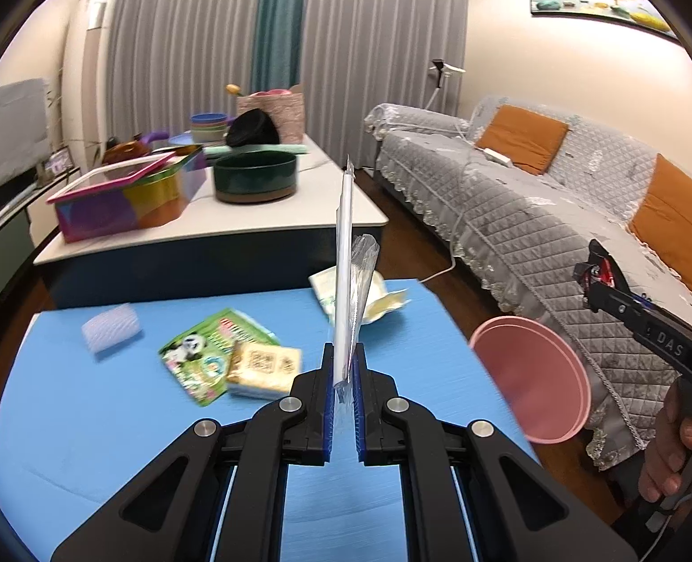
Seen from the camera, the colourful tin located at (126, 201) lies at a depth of 27 cm.
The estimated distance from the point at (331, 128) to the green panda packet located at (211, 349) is 207 cm.
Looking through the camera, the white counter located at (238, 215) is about 35 cm away.
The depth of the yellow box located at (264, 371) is 24 cm.
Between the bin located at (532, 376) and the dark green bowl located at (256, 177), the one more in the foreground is the dark green bowl.
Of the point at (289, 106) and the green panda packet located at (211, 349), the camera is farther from the point at (289, 106).
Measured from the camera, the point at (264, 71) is 147 cm away.
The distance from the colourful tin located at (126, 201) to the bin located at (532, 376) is 75 cm.
